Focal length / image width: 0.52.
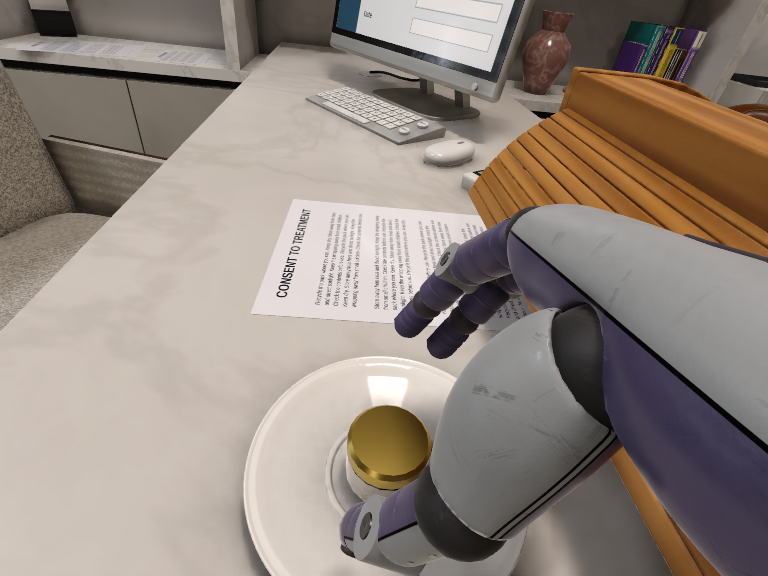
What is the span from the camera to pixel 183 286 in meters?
0.344

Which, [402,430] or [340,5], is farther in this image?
[340,5]

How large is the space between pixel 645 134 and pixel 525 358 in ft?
0.854

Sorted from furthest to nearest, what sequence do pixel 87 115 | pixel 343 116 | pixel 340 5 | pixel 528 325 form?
pixel 87 115 > pixel 340 5 > pixel 343 116 > pixel 528 325

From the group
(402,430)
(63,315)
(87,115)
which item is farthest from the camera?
(87,115)

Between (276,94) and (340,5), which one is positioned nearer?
(276,94)

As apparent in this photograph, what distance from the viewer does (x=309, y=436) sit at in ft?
0.768

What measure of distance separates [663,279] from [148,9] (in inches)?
71.33

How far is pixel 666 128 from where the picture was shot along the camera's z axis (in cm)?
24.8

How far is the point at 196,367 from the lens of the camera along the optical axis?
27.8 cm

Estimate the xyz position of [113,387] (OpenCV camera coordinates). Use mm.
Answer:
(-173, 63, 259)

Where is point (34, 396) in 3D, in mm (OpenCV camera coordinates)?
(-214, 66, 248)

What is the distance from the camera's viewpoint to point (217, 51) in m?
1.419

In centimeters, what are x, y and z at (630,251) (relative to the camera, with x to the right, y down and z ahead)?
(4.7, -0.7, 7.8)

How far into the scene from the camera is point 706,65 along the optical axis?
1.375 meters

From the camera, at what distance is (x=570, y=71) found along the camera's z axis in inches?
61.93

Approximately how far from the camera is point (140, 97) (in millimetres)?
1248

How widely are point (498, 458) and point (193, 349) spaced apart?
10.37 inches

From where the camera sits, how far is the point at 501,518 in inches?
3.39

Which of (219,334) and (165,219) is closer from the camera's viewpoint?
(219,334)

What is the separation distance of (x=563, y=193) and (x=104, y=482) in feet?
1.076

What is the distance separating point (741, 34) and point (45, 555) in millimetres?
1886

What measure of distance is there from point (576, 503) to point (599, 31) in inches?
70.49
